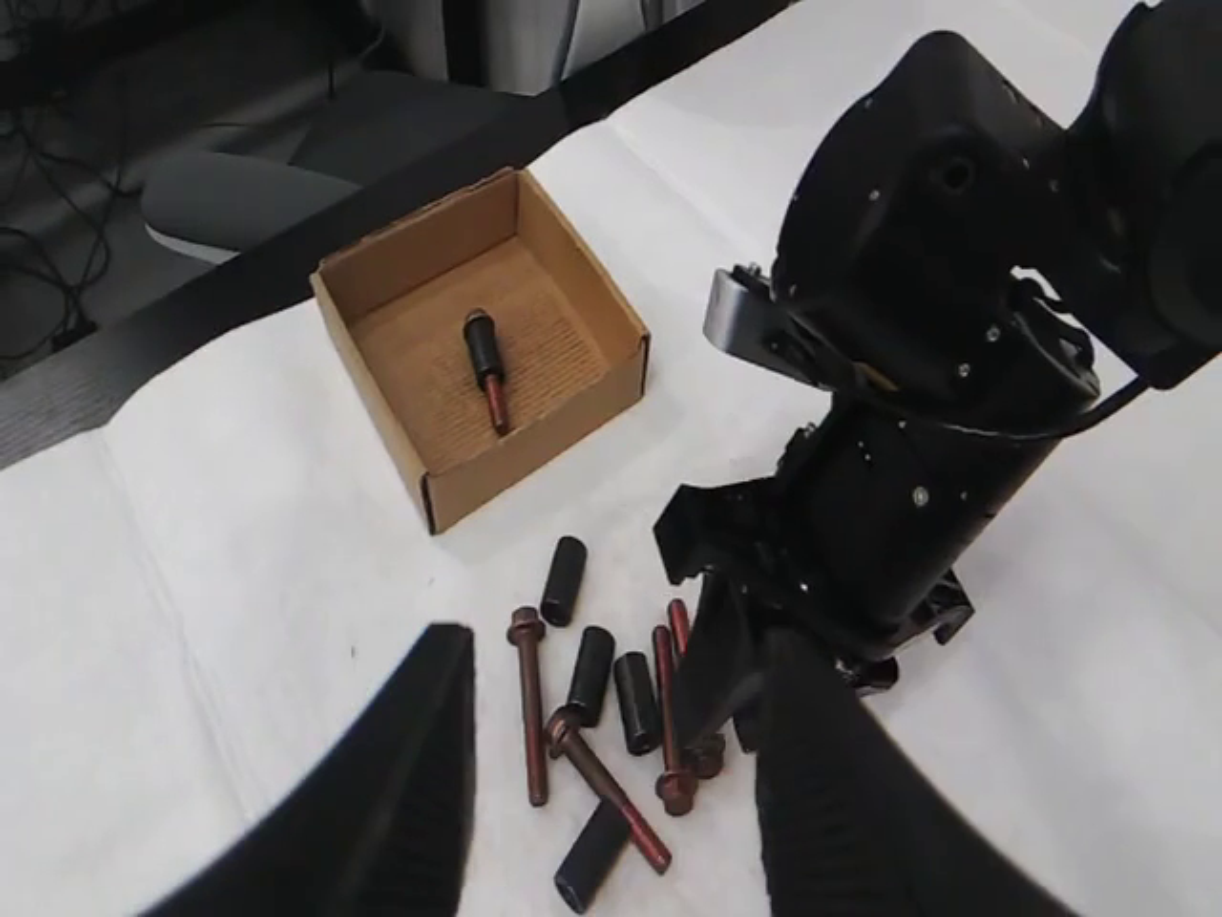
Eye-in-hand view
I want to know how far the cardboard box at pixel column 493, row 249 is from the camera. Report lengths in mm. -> Approx. 574 millimeters.
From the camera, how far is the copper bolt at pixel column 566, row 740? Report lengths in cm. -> Approx. 37.3 centimeters.
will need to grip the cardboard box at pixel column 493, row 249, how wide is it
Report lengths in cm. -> Approx. 14.4 centimeters.
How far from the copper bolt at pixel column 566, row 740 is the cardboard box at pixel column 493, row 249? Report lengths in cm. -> Approx. 31.0 centimeters.
